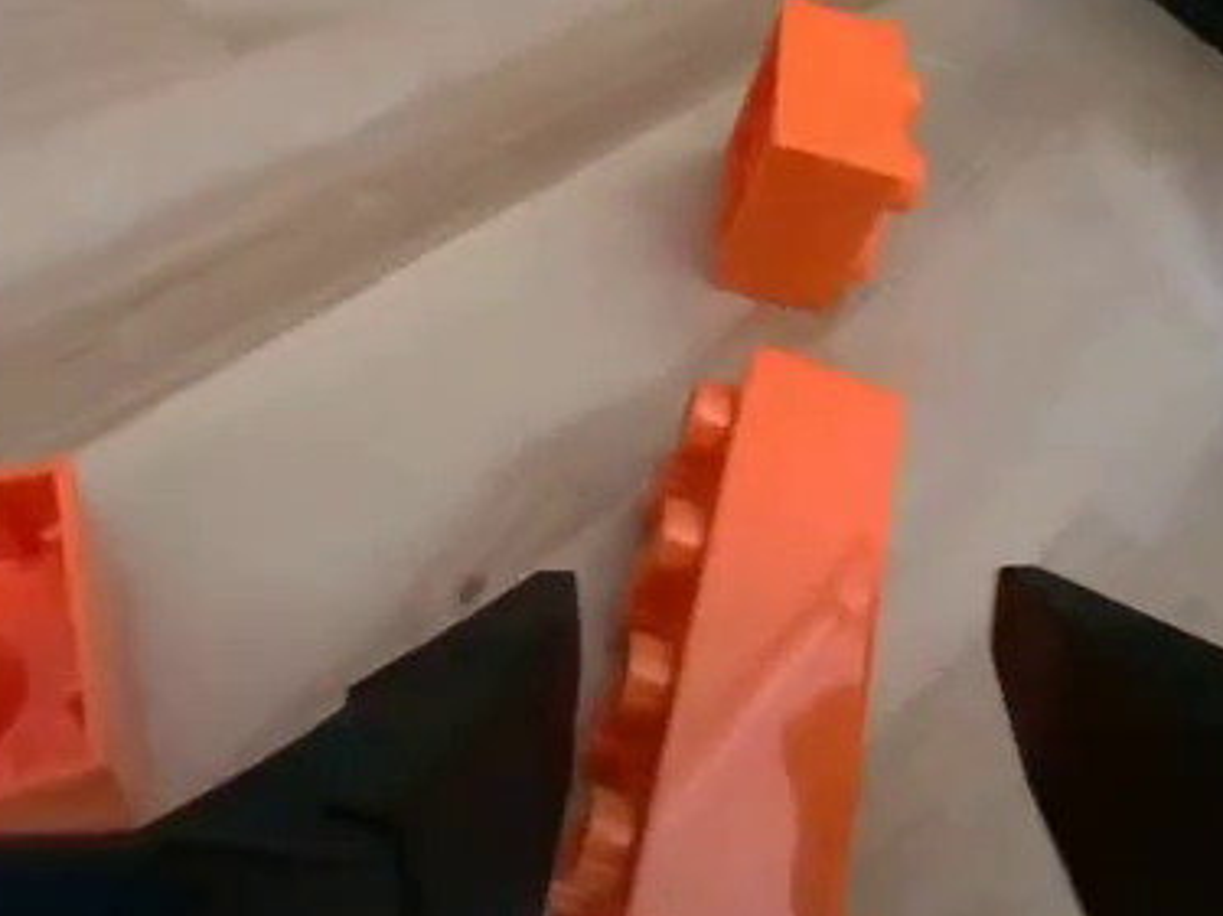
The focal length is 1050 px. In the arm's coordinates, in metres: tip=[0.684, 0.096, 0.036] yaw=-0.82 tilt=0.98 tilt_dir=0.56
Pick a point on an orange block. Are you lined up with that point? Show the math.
Orange block: at (748, 650)
Going straight down, the gripper lands at: (784, 613)
Gap right in the picture ≈ -0.004 m
Gap up in the picture ≈ -0.004 m
Picture right, in the arm's axes = (cos(yaw), sin(yaw)) = (cos(-0.82), sin(-0.82)) = (0.682, -0.731)
Picture up, in the arm's axes = (-sin(yaw), cos(yaw)) = (0.731, 0.682)
Move = gap right × picture right + gap up × picture up = -0.004 × (0.682, -0.731) + (-0.004) × (0.731, 0.682) = (-0.006, 0.000) m
Target = tip + move = (0.684, 0.096) + (-0.006, 0.000) = (0.678, 0.096) m
Length of the move = √((-0.006)² + 0.000²) = 0.006 m
Lined up (within 0.02 m)? 0.006 < 0.02, so yes
